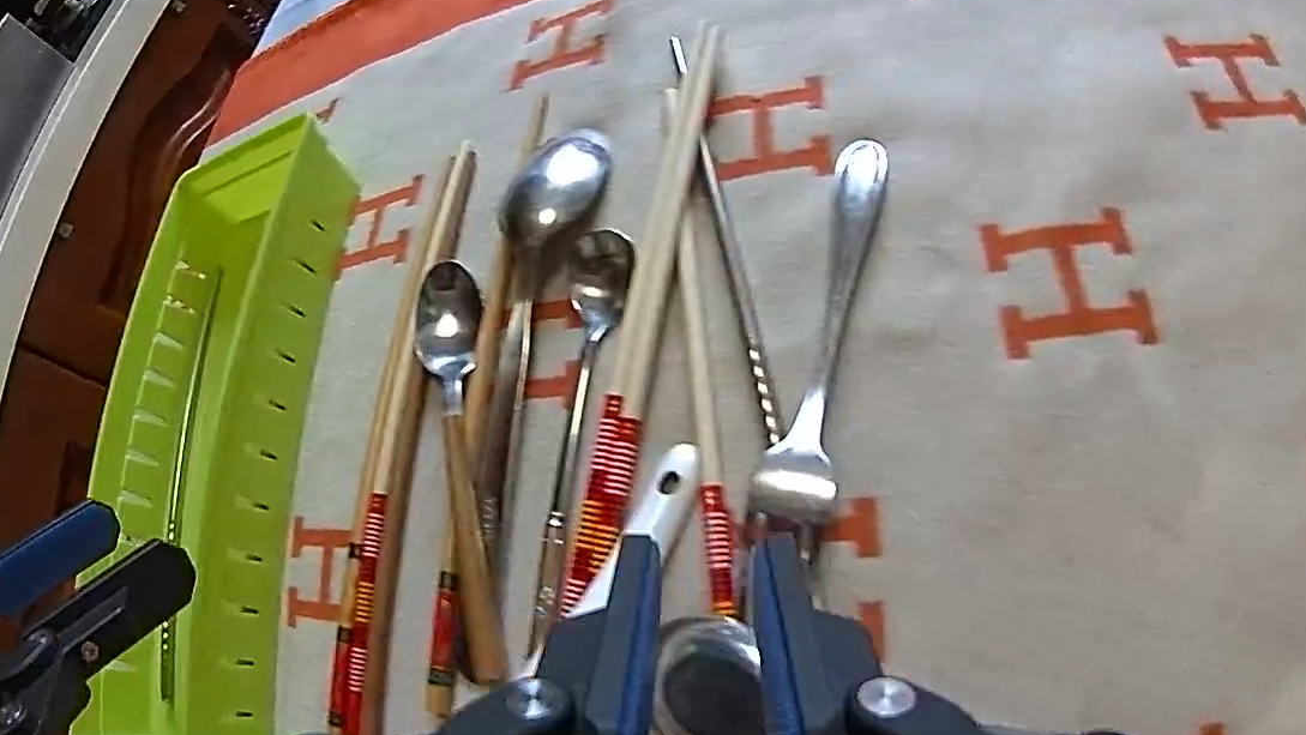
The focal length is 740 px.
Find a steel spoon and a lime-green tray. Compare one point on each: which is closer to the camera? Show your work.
Steel spoon: pixel (603, 258), depth ≈ 23.4 cm
Lime-green tray: pixel (210, 247), depth ≈ 32.6 cm
Compare the depths: 23.4 < 32.6
Closer: steel spoon
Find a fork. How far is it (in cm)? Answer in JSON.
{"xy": [790, 490], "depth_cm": 18.4}
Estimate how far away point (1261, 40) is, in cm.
19.1
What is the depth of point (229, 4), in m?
0.528
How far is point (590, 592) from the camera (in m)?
0.194
